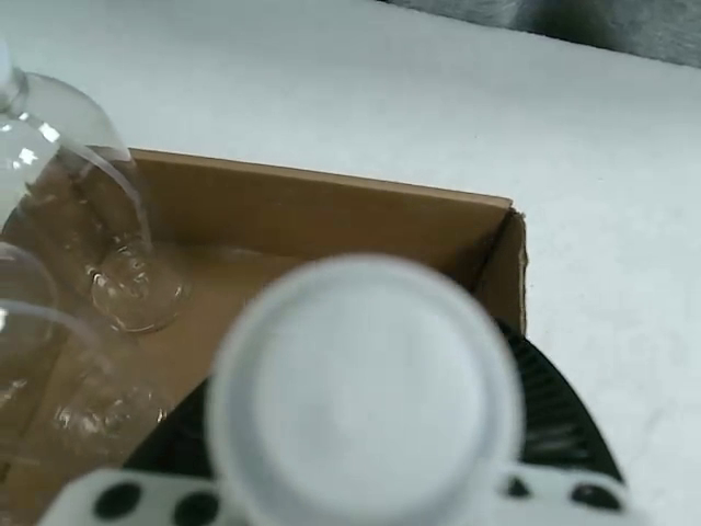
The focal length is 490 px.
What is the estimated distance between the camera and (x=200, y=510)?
0.07 meters

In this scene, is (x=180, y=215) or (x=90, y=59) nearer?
(x=180, y=215)

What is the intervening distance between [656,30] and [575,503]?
0.27 meters

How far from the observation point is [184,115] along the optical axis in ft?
0.81

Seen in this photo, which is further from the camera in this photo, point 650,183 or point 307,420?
point 650,183

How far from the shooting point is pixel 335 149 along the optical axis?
233 millimetres

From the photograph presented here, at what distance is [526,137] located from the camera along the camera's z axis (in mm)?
242

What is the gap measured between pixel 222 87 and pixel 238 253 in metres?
0.10

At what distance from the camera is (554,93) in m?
0.25

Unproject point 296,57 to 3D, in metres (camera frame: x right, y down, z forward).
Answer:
(-0.034, -0.109, 0.262)

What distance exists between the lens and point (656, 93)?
258mm

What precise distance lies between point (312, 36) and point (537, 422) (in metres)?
0.24

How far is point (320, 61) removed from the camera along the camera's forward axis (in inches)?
10.24

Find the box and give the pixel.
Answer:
[330, 208]

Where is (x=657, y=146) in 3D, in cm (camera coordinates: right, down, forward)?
(14.7, -5.8, 24.4)

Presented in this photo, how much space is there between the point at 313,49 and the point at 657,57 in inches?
7.28

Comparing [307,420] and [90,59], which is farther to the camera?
[90,59]

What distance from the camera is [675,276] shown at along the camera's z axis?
0.21 m

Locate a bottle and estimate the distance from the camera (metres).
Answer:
(363, 377), 0.098 metres
